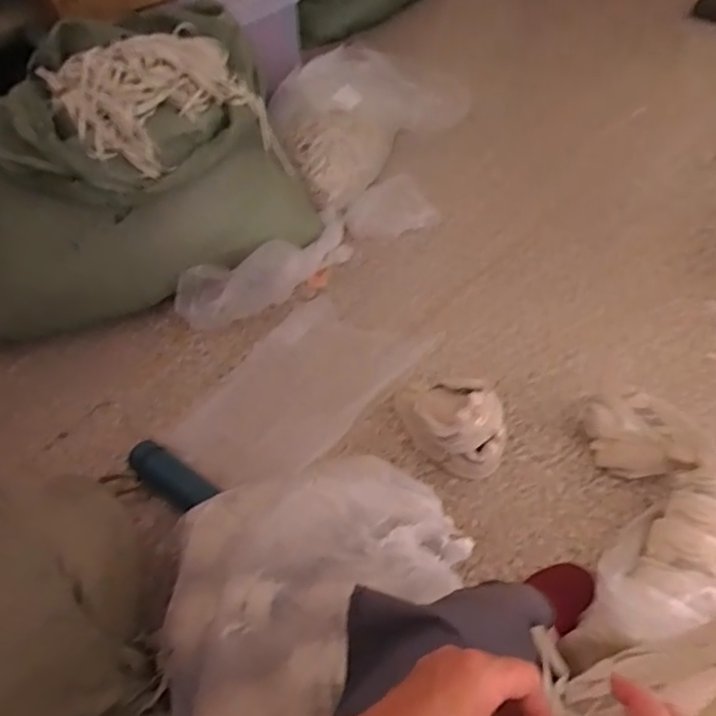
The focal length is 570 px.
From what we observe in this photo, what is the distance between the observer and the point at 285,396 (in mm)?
1020

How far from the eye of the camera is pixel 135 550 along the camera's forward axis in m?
0.724

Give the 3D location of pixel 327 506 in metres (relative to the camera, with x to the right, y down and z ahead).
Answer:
(-0.038, 0.183, 0.699)

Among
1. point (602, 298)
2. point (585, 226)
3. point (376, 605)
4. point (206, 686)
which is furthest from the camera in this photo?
point (585, 226)

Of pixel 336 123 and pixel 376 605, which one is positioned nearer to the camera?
pixel 376 605

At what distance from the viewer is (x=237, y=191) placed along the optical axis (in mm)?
1111

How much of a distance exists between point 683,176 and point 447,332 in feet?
2.513

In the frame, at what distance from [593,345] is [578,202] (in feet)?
1.367

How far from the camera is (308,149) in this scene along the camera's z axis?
1.272m

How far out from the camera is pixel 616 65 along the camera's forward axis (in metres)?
1.760

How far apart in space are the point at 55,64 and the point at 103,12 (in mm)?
311

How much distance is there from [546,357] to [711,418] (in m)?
0.294

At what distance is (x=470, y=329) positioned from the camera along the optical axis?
3.741ft

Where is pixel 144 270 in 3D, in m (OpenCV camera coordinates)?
(-0.414, -0.168, 1.128)

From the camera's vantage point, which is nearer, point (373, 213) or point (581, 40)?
point (373, 213)

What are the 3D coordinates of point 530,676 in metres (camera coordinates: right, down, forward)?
(0.099, 0.182, 0.319)

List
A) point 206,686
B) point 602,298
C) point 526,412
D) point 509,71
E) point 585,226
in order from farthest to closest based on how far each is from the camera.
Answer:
point 509,71 > point 585,226 > point 602,298 > point 526,412 > point 206,686

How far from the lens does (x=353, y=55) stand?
4.492 feet

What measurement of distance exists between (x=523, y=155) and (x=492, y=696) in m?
1.321

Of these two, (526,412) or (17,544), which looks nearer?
(17,544)

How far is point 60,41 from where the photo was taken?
1037 mm

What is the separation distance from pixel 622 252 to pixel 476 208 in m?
0.331

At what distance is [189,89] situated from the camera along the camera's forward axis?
103.1cm
